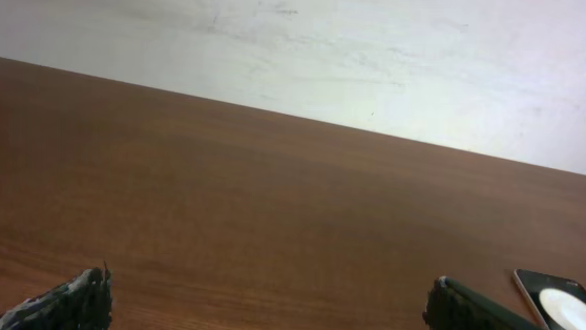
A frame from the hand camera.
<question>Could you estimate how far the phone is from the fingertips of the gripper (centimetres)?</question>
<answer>37.7</answer>
